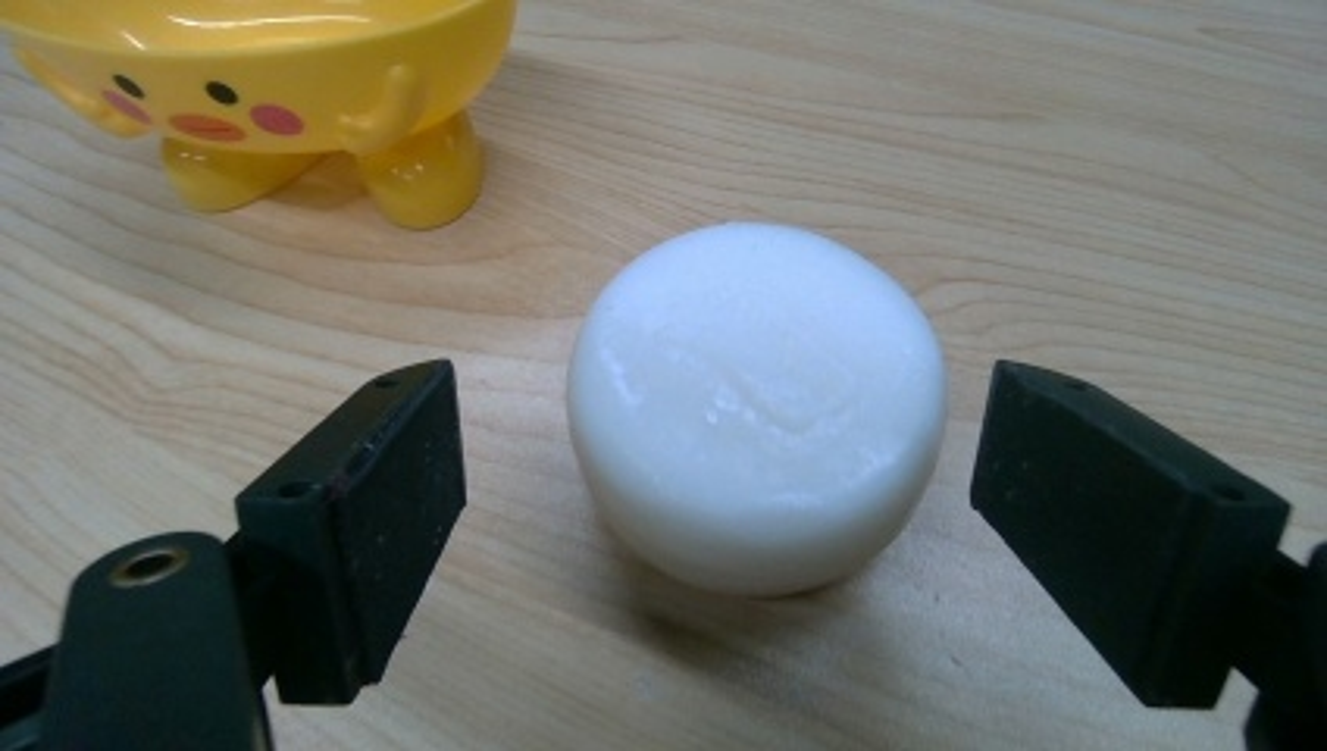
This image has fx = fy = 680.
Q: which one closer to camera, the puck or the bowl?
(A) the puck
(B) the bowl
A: A
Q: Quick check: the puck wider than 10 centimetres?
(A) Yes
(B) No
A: B
